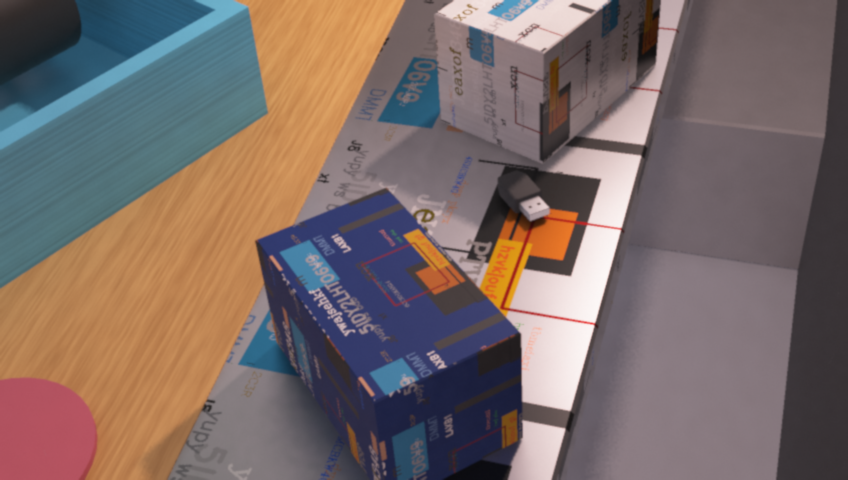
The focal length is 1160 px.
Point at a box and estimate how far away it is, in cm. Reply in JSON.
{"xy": [393, 340], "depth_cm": 47.1}
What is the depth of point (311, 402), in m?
0.54
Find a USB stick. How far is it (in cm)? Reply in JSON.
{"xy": [522, 195], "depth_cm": 62.7}
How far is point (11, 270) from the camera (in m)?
0.61
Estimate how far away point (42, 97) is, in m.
0.74
